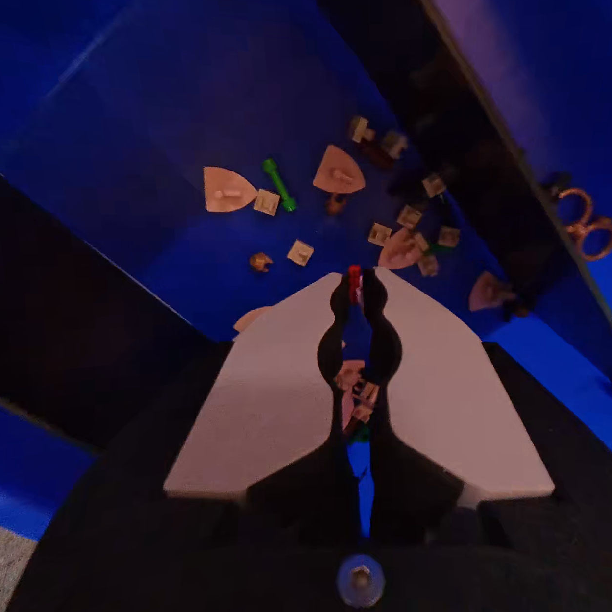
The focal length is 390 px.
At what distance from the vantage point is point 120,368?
0.131 metres

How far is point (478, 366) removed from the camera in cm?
8.3

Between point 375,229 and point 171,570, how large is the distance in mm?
128

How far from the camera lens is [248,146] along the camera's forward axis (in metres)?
0.145

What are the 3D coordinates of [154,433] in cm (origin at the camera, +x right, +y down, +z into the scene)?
(-2.7, 2.3, 7.7)

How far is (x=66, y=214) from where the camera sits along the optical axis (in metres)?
0.155

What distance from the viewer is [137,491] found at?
0.222 feet

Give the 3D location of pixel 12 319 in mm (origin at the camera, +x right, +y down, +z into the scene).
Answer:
(-74, 3, 115)

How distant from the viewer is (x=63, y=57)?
0.130 metres

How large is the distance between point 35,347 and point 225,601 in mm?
91

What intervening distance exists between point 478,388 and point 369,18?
90 mm

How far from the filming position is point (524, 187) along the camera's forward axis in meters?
0.079

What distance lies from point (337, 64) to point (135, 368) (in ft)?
0.395

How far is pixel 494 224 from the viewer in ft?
0.398

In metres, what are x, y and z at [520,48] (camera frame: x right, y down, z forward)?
(0.077, -0.092, 0.131)

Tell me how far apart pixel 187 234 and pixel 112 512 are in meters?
0.111

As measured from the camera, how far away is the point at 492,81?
0.135 meters
